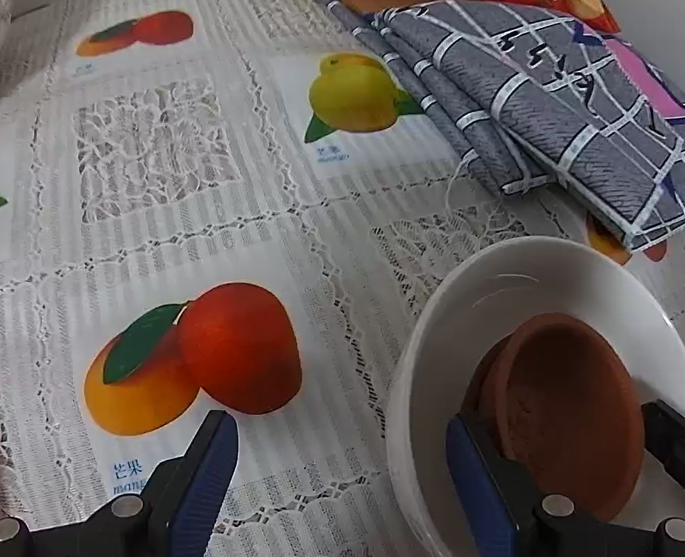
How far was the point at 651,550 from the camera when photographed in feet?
0.19

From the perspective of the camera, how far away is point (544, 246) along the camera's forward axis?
0.14 m

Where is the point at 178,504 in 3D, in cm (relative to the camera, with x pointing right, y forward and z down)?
(-3.2, 7.3, 4.4)

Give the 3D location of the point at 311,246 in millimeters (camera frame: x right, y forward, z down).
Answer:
(-13, 187, -14)

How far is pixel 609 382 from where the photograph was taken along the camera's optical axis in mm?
132

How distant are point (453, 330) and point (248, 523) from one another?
96 mm

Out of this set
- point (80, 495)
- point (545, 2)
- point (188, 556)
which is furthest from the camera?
point (545, 2)

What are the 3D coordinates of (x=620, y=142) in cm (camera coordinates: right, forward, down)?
(16.7, 21.8, -8.5)

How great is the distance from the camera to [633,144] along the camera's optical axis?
0.736 feet

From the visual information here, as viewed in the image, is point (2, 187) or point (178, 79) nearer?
point (2, 187)

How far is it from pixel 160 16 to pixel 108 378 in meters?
0.26

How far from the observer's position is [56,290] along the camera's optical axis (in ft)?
0.52

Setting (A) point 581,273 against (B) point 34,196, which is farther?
(B) point 34,196

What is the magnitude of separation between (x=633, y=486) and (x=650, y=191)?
125 mm

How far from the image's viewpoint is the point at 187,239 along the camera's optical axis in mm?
180

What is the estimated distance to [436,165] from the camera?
0.22 meters

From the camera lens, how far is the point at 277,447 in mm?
148

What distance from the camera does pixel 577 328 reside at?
133 mm

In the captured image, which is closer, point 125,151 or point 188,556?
point 188,556

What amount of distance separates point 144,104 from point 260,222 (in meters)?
0.10

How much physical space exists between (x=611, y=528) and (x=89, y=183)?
0.23 meters

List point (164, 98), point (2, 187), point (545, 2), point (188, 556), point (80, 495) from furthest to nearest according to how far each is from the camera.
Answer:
point (545, 2), point (164, 98), point (2, 187), point (80, 495), point (188, 556)

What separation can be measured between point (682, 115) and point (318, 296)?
329mm
